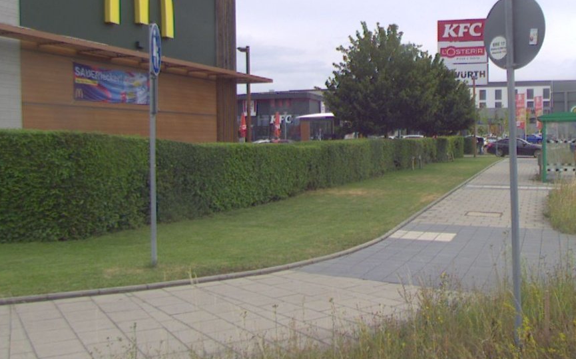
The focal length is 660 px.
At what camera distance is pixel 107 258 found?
29.6 ft

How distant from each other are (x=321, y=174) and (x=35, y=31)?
8.53 metres

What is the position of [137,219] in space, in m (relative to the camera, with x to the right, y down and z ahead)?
(-2.68, 0.68, 12.23)

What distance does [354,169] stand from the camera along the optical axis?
22575 millimetres

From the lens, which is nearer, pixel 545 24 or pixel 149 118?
pixel 545 24

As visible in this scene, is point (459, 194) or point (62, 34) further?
point (459, 194)

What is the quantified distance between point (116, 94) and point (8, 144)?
33.8ft

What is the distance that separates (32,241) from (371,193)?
9.87 meters

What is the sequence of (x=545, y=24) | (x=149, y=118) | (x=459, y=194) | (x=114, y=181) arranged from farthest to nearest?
(x=149, y=118) → (x=459, y=194) → (x=114, y=181) → (x=545, y=24)

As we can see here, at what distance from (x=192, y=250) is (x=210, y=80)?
671 inches

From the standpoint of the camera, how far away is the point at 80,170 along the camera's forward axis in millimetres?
10976

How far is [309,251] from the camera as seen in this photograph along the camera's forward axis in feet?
30.8

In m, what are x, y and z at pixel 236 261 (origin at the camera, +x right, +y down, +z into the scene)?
(-0.64, 1.00, 8.58)

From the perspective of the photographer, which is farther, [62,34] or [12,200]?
[62,34]

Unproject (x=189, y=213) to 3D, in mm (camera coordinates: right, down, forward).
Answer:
(-1957, 650, 13536)

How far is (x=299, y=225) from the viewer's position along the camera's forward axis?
481 inches

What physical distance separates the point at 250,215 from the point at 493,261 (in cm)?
598

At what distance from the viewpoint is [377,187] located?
1978 centimetres

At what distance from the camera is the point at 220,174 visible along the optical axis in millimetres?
14405

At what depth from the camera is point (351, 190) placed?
61.4ft

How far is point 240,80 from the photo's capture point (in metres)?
29.2

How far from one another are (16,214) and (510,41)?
8.23m

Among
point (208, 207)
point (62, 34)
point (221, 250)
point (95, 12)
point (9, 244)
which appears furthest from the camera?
point (95, 12)
